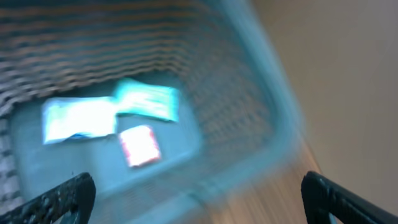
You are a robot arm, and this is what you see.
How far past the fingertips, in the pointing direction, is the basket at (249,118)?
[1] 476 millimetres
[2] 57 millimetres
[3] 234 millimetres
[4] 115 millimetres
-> [3] 234 millimetres
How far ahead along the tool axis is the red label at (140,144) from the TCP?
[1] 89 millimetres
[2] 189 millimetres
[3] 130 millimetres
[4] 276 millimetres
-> [4] 276 millimetres
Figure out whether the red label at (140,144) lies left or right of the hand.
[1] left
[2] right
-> [1] left
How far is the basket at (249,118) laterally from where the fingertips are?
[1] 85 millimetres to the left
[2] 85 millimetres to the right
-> [2] 85 millimetres to the right
